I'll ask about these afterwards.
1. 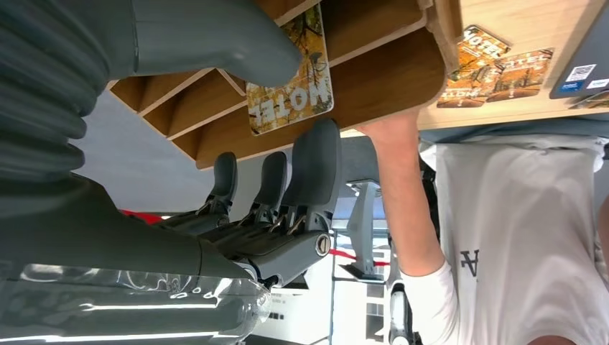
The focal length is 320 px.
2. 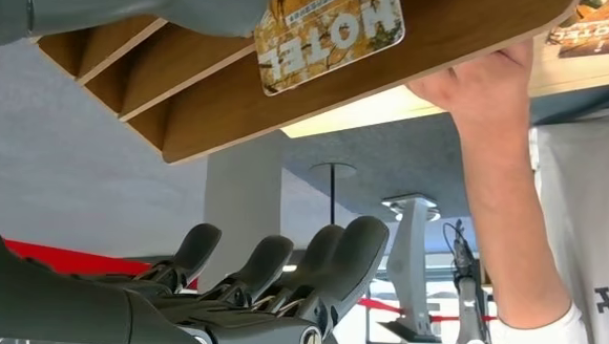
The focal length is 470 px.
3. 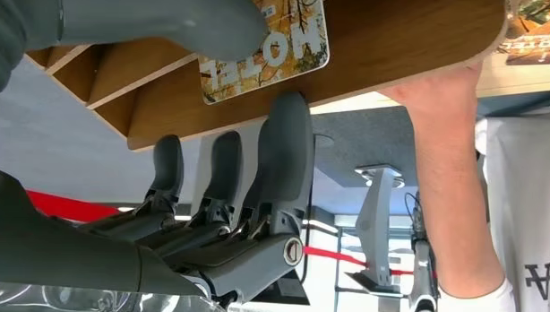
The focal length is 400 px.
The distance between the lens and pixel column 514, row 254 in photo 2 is 464mm.
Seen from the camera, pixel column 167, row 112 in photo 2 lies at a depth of 247mm.
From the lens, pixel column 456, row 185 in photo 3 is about 399mm away.
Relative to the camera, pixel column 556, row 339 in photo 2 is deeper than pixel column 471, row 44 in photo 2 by 359mm.
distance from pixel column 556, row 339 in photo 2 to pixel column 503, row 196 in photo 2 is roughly 189mm
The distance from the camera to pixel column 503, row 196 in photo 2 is 439mm.
